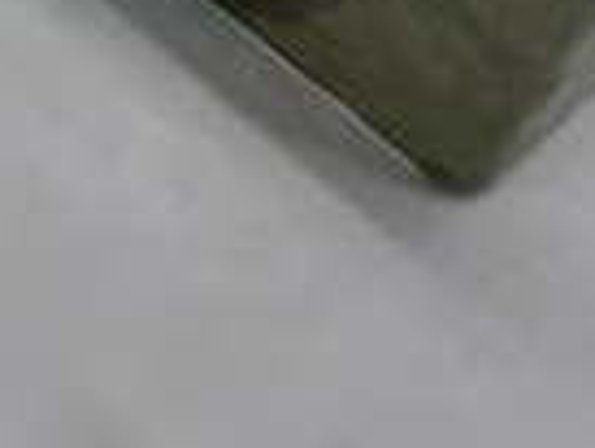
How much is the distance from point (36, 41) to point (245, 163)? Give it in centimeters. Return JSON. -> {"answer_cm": 6.3}
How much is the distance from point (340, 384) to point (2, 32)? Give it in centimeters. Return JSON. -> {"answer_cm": 12.3}
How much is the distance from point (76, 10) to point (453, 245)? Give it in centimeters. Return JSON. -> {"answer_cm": 11.2}
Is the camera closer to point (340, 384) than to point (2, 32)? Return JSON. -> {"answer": true}
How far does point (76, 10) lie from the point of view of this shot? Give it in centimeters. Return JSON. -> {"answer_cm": 24.2}
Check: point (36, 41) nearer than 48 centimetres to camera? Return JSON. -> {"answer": true}
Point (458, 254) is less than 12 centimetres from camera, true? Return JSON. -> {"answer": false}
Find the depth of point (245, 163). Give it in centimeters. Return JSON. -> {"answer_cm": 22.6}
